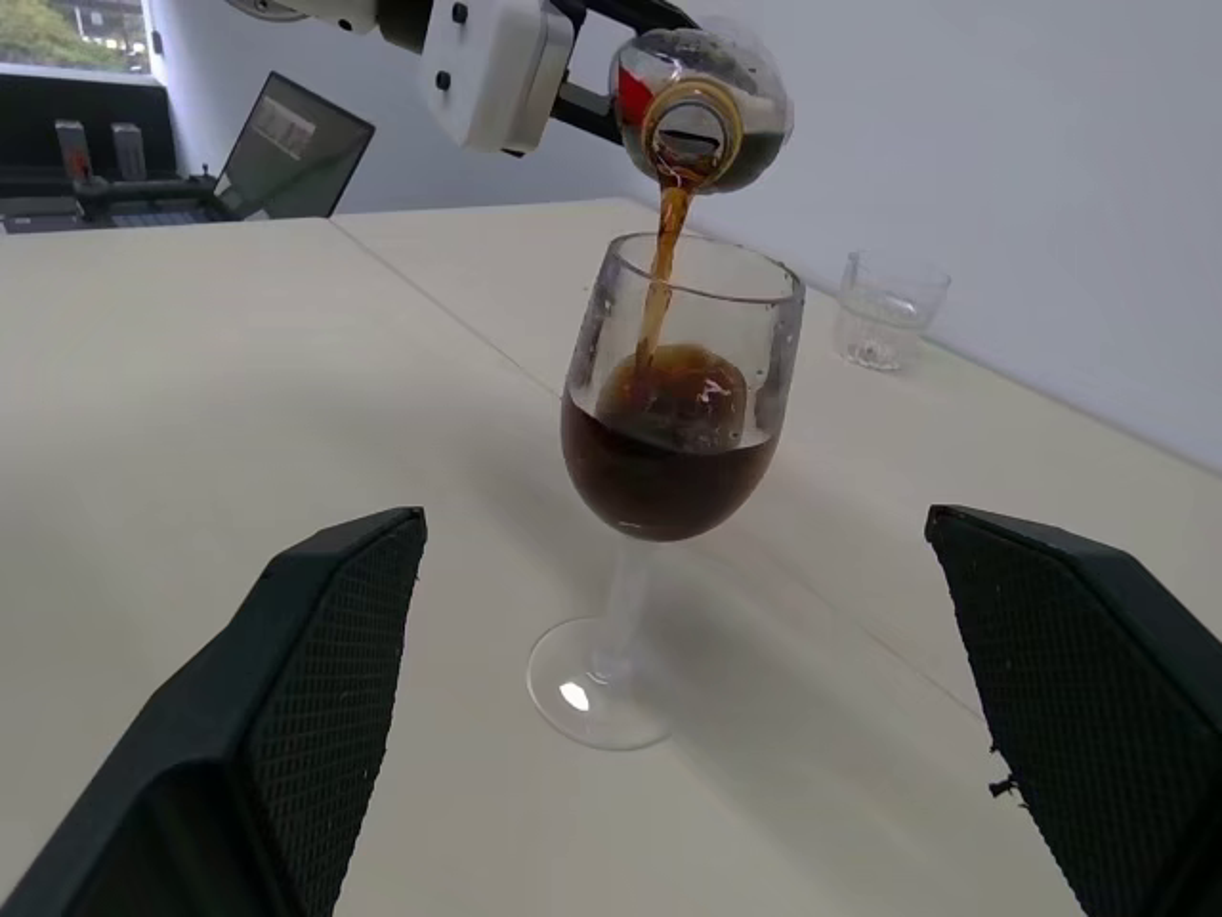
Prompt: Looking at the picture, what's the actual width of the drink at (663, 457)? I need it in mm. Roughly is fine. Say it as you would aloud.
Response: Sixty millimetres

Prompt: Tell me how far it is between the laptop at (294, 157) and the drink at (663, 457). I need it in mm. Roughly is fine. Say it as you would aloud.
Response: Eight hundred ninety-four millimetres

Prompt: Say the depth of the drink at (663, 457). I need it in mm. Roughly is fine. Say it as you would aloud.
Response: Two hundred twenty-four millimetres

